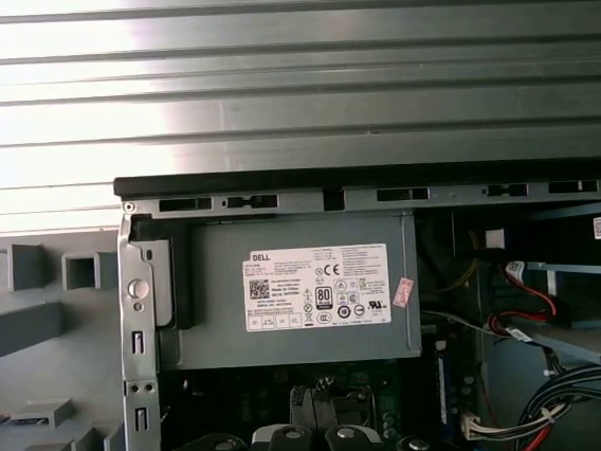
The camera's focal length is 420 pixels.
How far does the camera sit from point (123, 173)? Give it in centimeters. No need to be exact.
38 cm from the camera.
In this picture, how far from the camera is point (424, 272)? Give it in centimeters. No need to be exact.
Looks like 38 cm.
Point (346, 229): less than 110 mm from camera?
no
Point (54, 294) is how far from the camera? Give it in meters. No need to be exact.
Around 0.36 m.
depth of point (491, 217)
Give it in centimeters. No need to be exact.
Estimated at 23 cm.
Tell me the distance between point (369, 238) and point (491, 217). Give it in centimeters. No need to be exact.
I get 7 cm.
